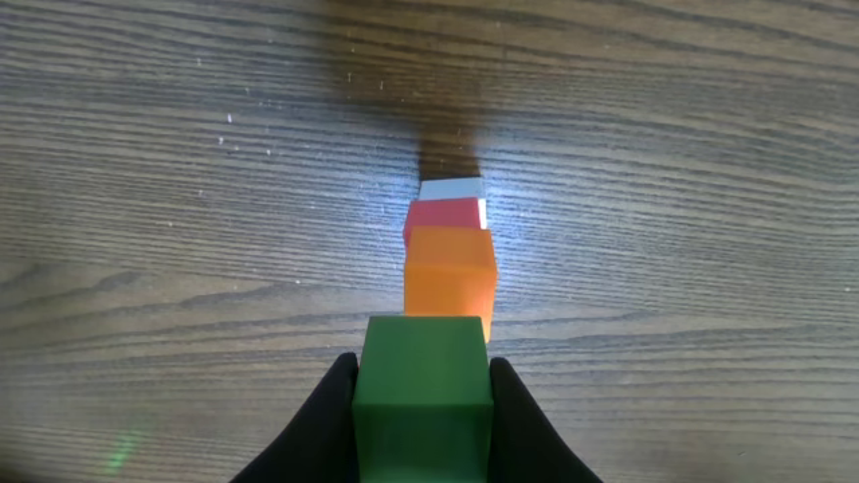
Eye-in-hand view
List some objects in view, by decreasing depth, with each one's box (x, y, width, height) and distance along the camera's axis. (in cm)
1. red cube: [403, 197, 78, 53]; 15.2 cm
2. orange cube: [404, 227, 94, 115]; 12.2 cm

